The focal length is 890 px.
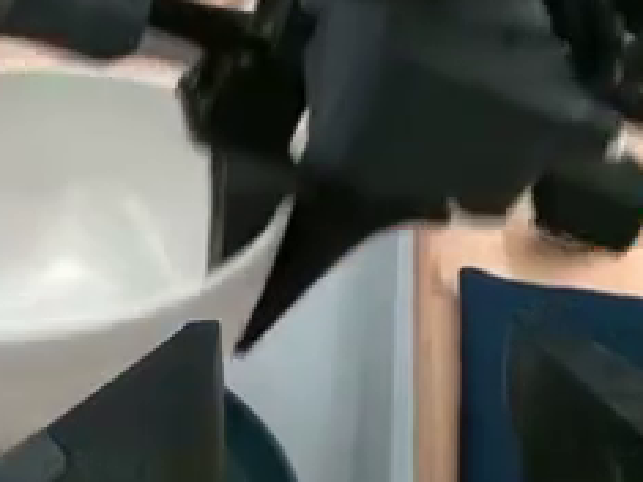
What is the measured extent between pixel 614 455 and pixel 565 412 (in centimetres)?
1.0

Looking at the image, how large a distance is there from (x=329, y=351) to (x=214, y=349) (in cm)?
31.4

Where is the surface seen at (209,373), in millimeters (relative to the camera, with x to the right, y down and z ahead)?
(-12, 14, 92)

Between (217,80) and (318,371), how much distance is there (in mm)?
199

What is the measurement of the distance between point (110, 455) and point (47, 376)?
0.444 ft

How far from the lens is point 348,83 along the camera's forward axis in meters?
0.189

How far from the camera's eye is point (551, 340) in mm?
98

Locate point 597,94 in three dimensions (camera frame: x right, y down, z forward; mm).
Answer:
(58, -31, 188)

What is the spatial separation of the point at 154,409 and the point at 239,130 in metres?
0.158

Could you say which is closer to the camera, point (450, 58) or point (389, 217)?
point (450, 58)

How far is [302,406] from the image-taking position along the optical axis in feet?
1.239

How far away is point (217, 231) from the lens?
24.8 centimetres

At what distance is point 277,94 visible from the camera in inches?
9.04

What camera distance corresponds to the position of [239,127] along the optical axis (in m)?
0.231

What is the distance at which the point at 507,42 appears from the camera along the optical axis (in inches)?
7.31

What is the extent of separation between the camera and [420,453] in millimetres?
365

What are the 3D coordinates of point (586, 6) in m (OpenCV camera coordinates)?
(0.062, -0.054, 0.206)

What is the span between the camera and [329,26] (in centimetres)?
20.8
